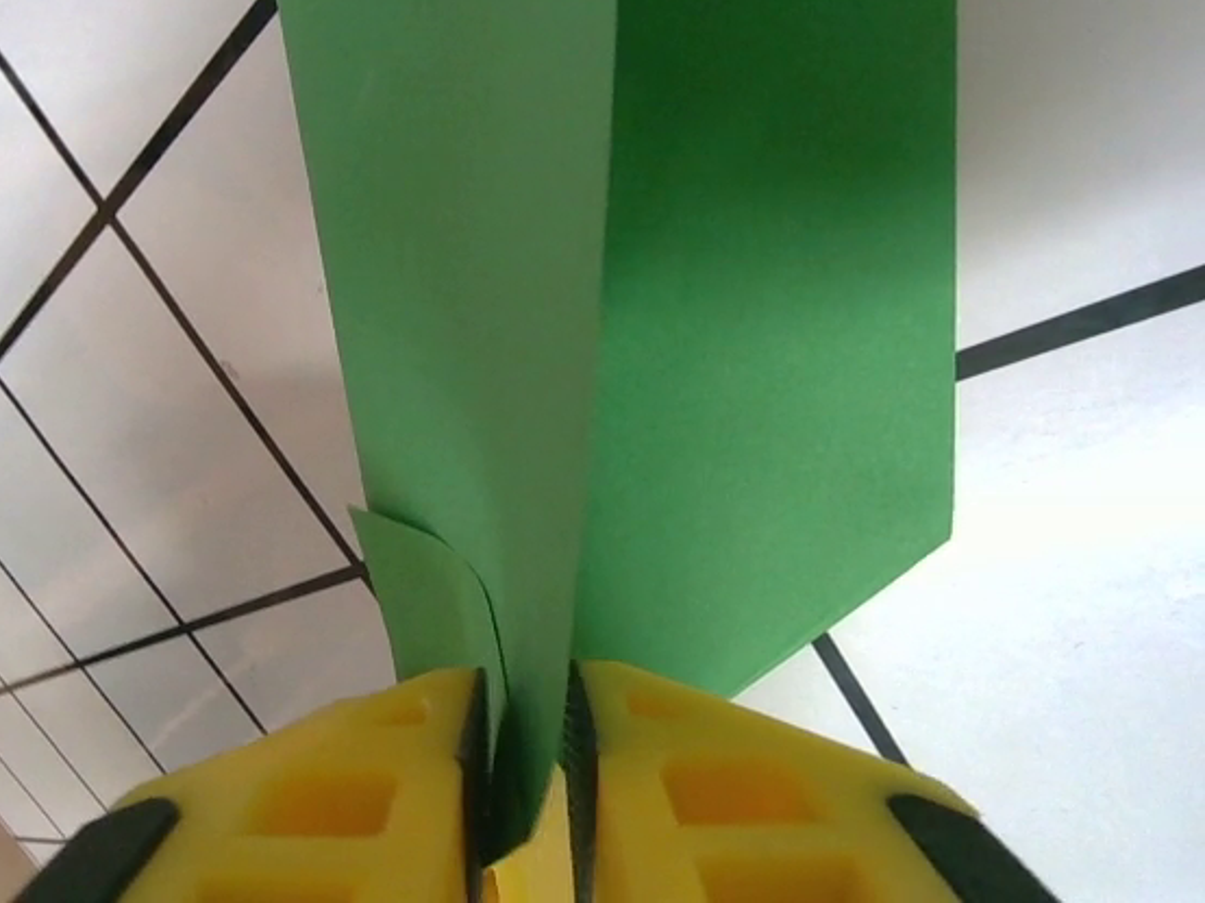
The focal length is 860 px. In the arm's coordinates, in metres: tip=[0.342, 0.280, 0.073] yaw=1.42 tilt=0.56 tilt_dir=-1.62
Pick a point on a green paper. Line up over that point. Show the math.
Green paper: pixel (627, 120)
Where the gripper would land: (696, 480)
Error right in the picture ~ -0.014 m
Error up in the picture ~ 0.051 m
Picture right, in the arm's axes = (cos(yaw), sin(yaw)) = (cos(1.42), sin(1.42)) = (0.150, 0.989)
Picture up, in the arm's axes = (-sin(yaw), cos(yaw)) = (-0.989, 0.150)
Move = error right * picture right + error up * picture up = -0.014 * (0.150, 0.989) + 0.051 * (-0.989, 0.150) = (-0.053, -0.006) m
Goal = tip + move = (0.342, 0.280) + (-0.053, -0.006) = (0.289, 0.274) m
Distance to move = sqrt((-0.053)**2 + (-0.006)**2) = 0.053 m
Lined up before the move (within 0.02 m)? 0.053 >= 0.02, so no
